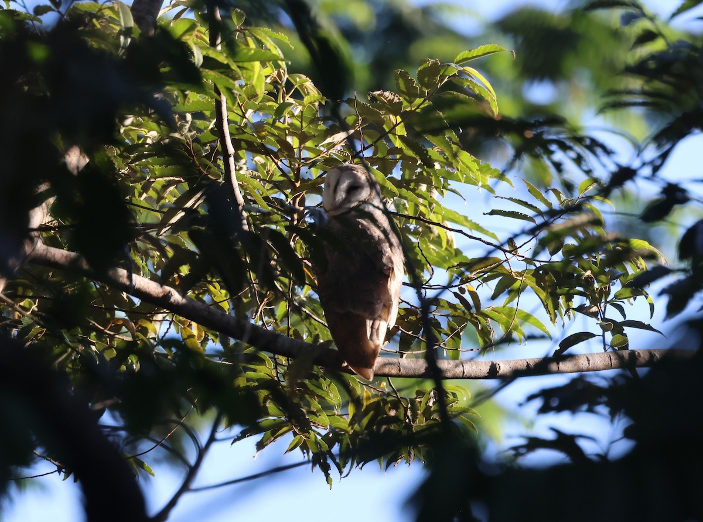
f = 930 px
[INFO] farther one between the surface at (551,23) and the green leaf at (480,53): green leaf at (480,53)
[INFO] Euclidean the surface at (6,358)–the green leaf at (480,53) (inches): 36.6
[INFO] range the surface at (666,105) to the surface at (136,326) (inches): 44.9
